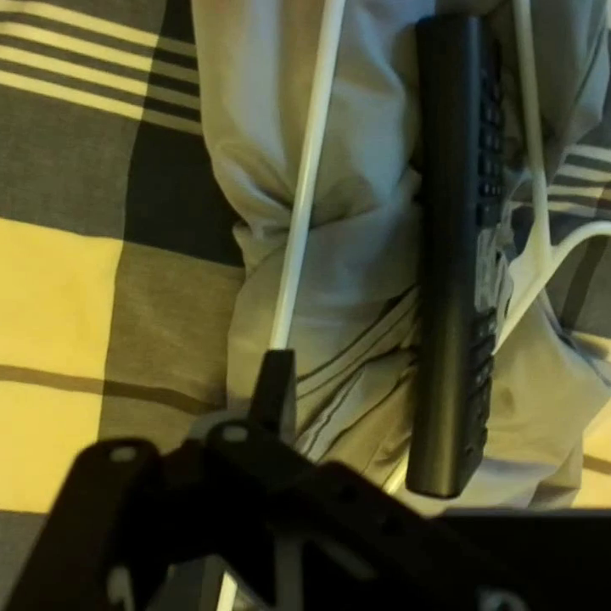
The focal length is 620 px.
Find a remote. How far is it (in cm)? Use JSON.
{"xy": [456, 45], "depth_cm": 22.3}
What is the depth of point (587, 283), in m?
0.329
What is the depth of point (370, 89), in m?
0.227
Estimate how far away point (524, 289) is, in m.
0.285
